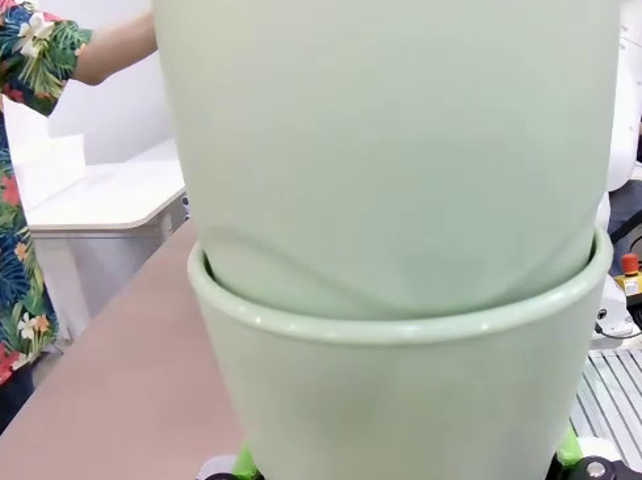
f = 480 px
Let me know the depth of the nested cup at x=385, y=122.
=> 5.3 centimeters
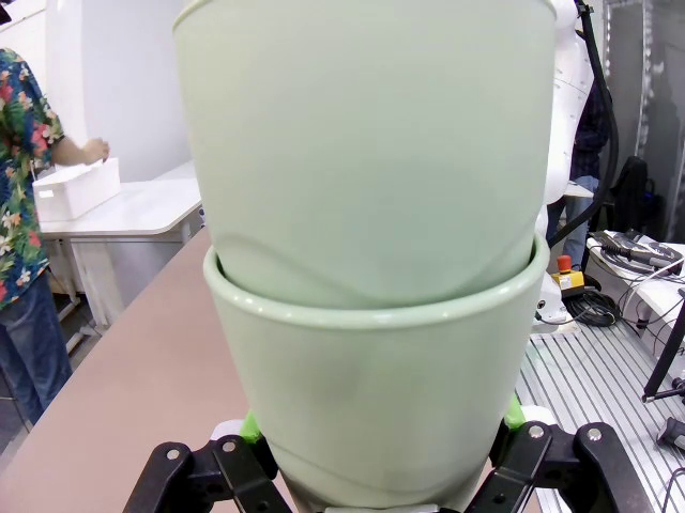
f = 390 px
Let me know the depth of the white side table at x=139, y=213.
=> 116.9 centimeters
